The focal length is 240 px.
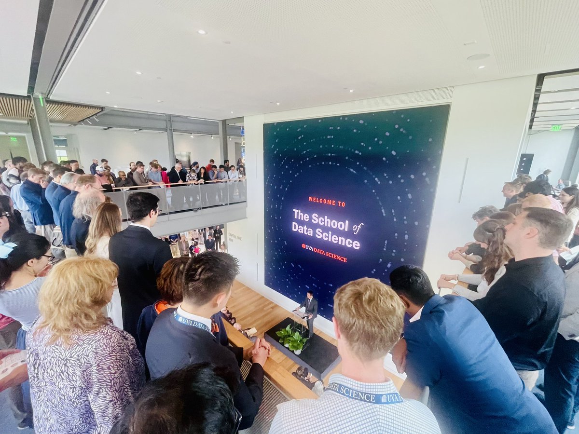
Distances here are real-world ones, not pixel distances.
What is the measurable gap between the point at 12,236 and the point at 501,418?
3.33 meters

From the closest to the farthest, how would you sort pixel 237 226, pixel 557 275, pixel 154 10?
pixel 557 275 → pixel 154 10 → pixel 237 226

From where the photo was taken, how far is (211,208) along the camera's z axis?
749 centimetres

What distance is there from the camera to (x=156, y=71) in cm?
337

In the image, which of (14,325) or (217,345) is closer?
(217,345)

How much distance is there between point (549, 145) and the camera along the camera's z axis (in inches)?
514

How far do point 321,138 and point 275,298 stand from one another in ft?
17.5

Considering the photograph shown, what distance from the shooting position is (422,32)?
2119 mm

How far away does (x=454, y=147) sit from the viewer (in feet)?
12.9

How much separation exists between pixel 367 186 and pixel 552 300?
3740mm

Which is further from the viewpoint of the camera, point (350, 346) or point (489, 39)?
point (489, 39)

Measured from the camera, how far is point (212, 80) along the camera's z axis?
3686 millimetres

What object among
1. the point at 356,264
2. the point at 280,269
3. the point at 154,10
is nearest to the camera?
the point at 154,10

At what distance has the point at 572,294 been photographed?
2062mm

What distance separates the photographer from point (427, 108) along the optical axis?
4.16 metres

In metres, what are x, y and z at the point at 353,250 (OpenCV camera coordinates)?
(1.51, 0.77, 5.53)

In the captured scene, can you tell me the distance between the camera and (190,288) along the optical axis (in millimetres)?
1237

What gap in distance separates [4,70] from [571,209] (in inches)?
360

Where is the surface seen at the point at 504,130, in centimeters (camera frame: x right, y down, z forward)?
(314, -126, 345)

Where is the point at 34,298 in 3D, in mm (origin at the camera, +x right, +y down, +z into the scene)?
(-1778, 568, 1646)

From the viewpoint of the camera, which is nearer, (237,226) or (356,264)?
(356,264)

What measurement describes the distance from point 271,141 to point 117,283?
5.51 meters

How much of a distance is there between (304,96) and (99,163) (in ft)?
45.0
